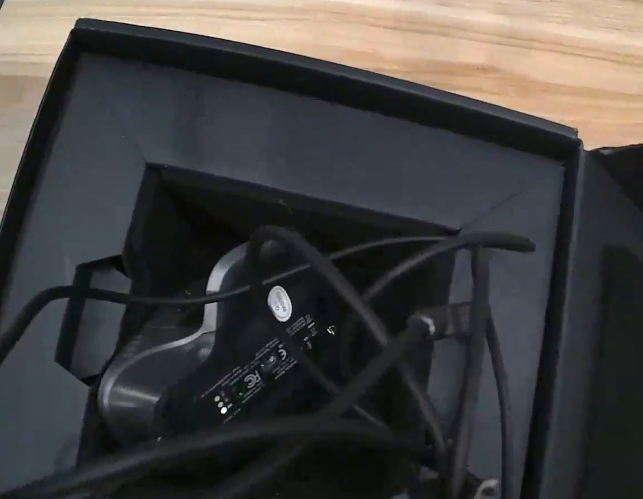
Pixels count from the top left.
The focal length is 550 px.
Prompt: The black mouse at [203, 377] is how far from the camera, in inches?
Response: About 8.1 inches.

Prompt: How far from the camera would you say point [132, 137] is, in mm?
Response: About 226 millimeters.

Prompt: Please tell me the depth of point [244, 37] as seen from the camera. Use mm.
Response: About 405 millimeters.

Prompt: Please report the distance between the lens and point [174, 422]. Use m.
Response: About 0.200 meters.

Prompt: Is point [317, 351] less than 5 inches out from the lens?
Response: No.

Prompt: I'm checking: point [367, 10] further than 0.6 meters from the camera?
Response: No.

